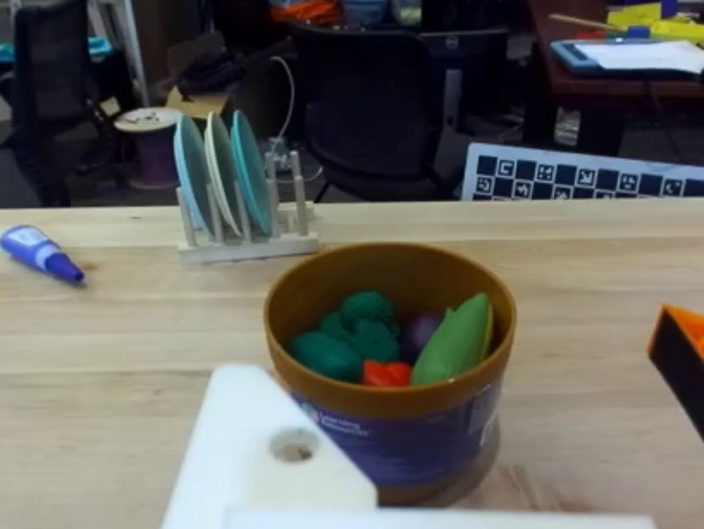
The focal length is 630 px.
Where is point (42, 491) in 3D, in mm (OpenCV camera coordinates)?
(-179, 132, 363)

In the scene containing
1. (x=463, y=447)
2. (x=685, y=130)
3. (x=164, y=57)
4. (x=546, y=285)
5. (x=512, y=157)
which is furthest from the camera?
(x=164, y=57)

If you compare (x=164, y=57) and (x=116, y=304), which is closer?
(x=116, y=304)

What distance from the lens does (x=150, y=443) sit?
15.49 inches

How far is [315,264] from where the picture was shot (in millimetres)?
390

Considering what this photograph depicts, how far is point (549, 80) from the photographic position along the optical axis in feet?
4.842

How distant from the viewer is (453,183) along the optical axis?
1805mm

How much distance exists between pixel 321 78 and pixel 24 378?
4.933 ft

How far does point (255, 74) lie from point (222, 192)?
2814mm

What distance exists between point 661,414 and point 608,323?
0.329 feet

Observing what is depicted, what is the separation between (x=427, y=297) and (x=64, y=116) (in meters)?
1.524

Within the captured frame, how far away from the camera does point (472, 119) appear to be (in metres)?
3.504

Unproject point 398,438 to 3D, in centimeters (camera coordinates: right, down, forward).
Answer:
(2.3, 8.5, 30.2)

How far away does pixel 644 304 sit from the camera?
0.504 metres

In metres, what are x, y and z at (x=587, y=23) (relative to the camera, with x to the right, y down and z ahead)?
(0.690, -0.703, 1.840)

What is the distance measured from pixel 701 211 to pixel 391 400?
20.05 inches

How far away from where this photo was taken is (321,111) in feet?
6.168

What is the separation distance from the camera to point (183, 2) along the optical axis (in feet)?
12.345

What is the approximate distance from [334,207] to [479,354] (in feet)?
1.214

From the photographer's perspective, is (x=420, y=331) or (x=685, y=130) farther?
(x=685, y=130)

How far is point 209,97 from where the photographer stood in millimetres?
3251

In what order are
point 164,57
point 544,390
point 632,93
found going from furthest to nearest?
point 164,57, point 632,93, point 544,390

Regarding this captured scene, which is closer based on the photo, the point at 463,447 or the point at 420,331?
the point at 463,447
